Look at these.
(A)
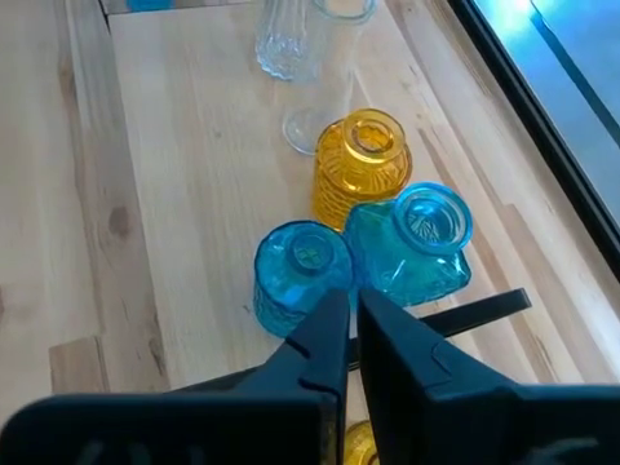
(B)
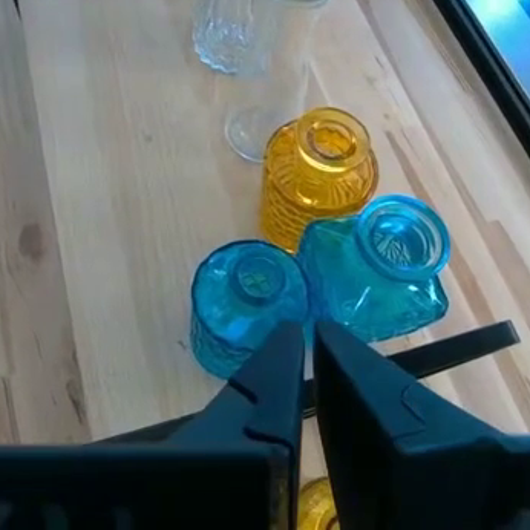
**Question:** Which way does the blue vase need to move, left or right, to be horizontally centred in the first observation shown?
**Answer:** left

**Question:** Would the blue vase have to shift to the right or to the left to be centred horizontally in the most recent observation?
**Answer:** left

